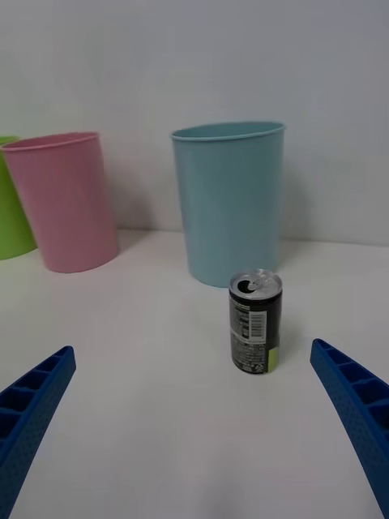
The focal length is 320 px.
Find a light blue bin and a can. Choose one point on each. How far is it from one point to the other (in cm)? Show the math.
Light blue bin: pixel (230, 190), depth ≈ 41.3 cm
Can: pixel (254, 303), depth ≈ 29.6 cm
Gap across the image ≈ 13.2 cm
Depth gap = 41.3 - 29.6 = 11.7 cm
Distance = sqrt(gap across the image^2 + depth gap^2) = sqrt(13.2^2 + 11.7^2) = 17.6 cm
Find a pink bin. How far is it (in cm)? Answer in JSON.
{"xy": [64, 193], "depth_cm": 51.4}
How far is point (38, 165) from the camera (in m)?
0.481
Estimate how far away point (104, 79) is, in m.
0.593
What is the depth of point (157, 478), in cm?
25.7
